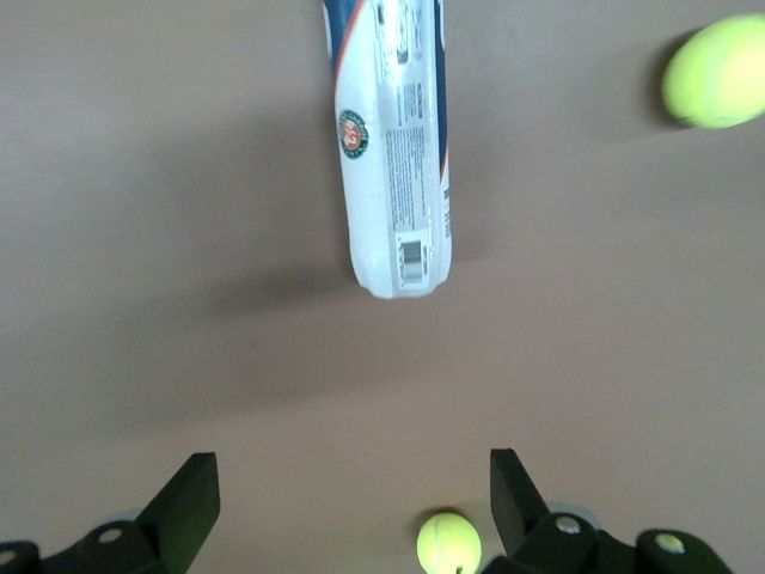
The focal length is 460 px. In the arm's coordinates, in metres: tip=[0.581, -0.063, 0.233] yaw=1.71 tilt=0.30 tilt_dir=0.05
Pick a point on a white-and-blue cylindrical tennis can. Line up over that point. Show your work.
White-and-blue cylindrical tennis can: at (393, 157)
Spot straight below the gripper: (373, 270)
Offset right in the image ~ 0.014 m
Offset up in the image ~ 0.078 m
Image right, in the arm's axes = (cos(yaw), sin(yaw)) = (cos(1.71), sin(1.71)) = (-0.139, 0.990)
Image up, in the arm's axes = (-sin(yaw), cos(yaw)) = (-0.990, -0.139)
Move = offset right * image right + offset up * image up = 0.014 * (-0.139, 0.990) + 0.078 * (-0.990, -0.139) = (-0.079, 0.003) m
New position = tip + move = (0.581, -0.063) + (-0.079, 0.003) = (0.502, -0.060) m
Distance to move = sqrt((-0.079)**2 + 0.003**2) = 0.079 m
Lined up to begin with (within 0.02 m)? 0.079 >= 0.02, so no
